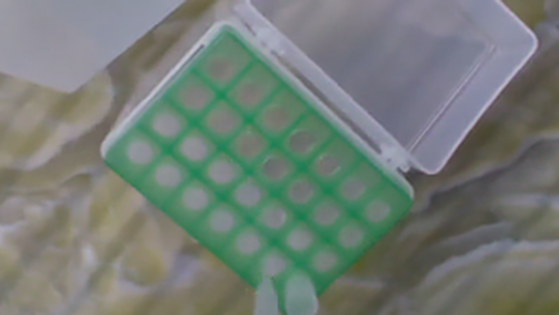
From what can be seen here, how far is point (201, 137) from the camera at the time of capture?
0.379 metres

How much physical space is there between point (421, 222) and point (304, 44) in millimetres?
141

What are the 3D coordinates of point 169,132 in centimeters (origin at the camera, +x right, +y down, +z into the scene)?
(-4.9, -1.1, 37.7)

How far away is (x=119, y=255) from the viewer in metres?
0.543

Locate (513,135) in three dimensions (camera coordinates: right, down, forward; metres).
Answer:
(0.147, -0.014, 0.532)

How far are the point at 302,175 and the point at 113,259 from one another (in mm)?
202

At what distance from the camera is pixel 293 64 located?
38.4 cm

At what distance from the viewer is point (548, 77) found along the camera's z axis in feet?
1.706

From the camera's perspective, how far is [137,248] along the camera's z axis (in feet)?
1.780

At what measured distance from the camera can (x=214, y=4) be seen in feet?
1.614

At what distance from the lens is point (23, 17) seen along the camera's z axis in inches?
14.91

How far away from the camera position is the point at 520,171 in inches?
21.25

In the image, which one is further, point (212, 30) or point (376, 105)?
point (376, 105)

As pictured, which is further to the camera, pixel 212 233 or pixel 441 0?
pixel 441 0

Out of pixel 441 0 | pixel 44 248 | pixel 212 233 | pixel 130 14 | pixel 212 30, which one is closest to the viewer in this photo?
pixel 212 30

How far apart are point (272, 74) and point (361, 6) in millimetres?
144

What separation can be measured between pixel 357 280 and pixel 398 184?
0.585 ft

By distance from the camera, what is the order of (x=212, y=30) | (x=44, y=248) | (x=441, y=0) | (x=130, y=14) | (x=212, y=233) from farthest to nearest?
(x=44, y=248), (x=441, y=0), (x=130, y=14), (x=212, y=233), (x=212, y=30)

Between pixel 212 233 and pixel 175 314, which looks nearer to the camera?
pixel 212 233

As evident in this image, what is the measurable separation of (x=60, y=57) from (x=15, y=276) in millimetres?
183

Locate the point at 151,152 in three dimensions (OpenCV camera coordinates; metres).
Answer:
(-0.058, -0.002, 0.380)

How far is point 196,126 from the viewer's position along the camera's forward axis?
37.7cm

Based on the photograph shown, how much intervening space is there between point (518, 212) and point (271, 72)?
0.816ft
